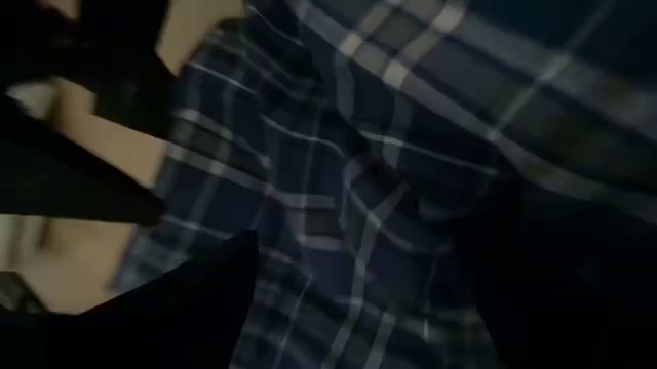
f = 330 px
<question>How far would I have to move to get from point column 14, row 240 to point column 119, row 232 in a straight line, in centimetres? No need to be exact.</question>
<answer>Approx. 13 centimetres</answer>
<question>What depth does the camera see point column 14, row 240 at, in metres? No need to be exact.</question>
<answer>Approx. 0.35 metres</answer>
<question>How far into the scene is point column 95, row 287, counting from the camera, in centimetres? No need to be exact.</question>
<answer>Approx. 36 centimetres</answer>
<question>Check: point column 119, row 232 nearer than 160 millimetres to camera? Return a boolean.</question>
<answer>False</answer>
